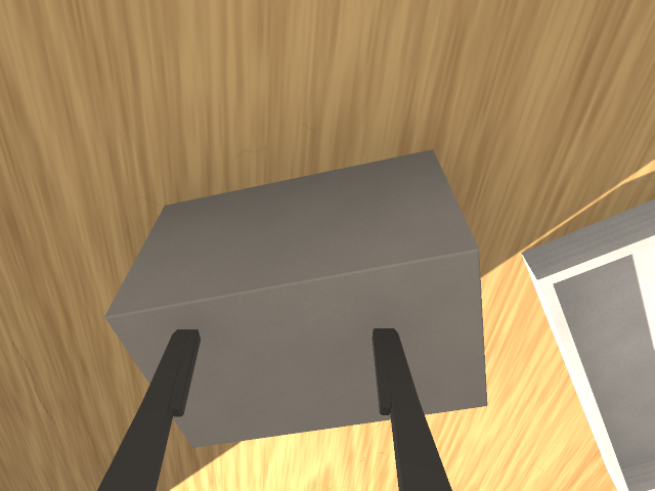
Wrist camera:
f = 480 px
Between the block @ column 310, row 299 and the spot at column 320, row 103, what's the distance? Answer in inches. 2.4 in
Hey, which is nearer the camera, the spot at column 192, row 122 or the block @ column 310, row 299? the block @ column 310, row 299
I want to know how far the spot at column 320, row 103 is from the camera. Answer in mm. 140 mm
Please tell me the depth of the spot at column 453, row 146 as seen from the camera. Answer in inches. 5.8 in
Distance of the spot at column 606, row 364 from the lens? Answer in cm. 20.2 cm
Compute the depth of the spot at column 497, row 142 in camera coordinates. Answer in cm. 14.8 cm
